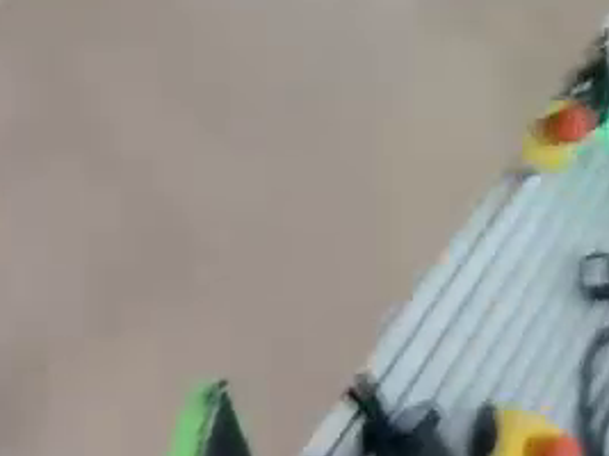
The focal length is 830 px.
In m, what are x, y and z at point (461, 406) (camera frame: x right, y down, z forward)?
(0.152, 0.180, 0.801)

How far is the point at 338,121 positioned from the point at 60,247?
0.219 m

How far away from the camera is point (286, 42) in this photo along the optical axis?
1.828 feet

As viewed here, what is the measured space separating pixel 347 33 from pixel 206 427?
0.496 meters

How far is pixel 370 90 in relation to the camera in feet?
1.960

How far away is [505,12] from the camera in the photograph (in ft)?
2.250

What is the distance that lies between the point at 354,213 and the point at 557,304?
0.410 meters

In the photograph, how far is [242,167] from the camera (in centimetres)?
53.4

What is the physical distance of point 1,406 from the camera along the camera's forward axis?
43.5 cm

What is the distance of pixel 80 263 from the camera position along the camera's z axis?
0.469 meters

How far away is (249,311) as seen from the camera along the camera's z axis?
52.9 cm

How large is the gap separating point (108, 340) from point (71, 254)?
0.054 meters

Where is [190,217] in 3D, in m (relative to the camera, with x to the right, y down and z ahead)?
(-0.071, -0.006, 0.511)

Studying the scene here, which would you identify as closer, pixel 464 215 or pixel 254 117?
pixel 254 117

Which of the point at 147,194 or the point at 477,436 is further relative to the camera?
the point at 477,436

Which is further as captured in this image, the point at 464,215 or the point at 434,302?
the point at 434,302

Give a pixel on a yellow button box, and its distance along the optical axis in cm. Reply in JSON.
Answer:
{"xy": [525, 441], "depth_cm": 76.2}

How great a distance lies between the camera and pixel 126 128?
0.490 meters
